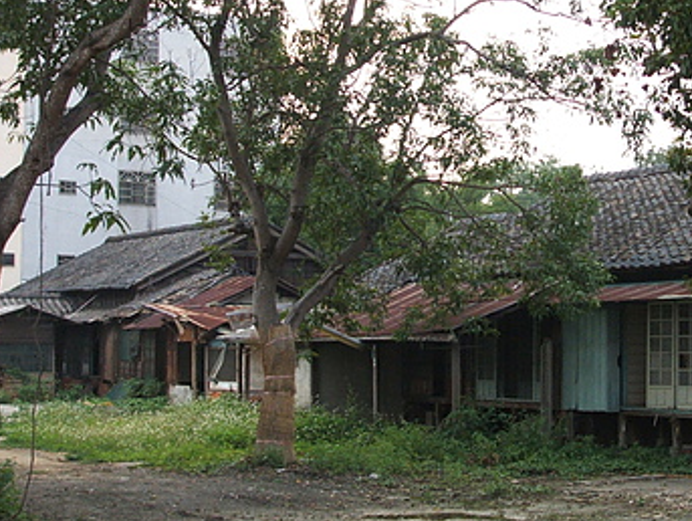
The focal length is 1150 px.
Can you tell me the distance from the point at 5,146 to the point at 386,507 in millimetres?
30358

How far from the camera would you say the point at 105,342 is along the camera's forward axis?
117ft

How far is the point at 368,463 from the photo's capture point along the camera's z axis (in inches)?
668

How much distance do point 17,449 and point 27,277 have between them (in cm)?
2208

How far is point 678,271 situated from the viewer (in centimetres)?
1806

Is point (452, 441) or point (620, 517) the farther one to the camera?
point (452, 441)

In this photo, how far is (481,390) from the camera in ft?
71.9

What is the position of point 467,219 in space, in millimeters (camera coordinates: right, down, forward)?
(1833, -626, 17390)

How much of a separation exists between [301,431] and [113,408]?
9.46 metres

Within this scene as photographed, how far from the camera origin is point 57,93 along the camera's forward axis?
33.2 feet

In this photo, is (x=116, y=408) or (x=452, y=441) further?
(x=116, y=408)

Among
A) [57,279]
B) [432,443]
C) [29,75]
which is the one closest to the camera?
[29,75]

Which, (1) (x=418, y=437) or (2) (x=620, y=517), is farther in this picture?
(1) (x=418, y=437)

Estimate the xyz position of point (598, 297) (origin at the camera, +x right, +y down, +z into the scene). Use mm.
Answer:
(3833, 569, 17312)

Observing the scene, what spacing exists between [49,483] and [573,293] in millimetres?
7444

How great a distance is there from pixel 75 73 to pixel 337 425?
1228cm

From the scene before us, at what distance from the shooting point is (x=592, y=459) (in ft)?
58.1

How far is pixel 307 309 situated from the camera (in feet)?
54.2

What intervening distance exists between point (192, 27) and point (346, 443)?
8.47 meters

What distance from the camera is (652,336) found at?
18682 mm

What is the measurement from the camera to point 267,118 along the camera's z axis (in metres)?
15.4

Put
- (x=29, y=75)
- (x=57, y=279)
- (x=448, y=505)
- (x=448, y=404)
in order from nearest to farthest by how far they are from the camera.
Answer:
1. (x=29, y=75)
2. (x=448, y=505)
3. (x=448, y=404)
4. (x=57, y=279)

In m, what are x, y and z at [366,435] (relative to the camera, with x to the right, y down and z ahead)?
(0.36, 3.03, 20.11)
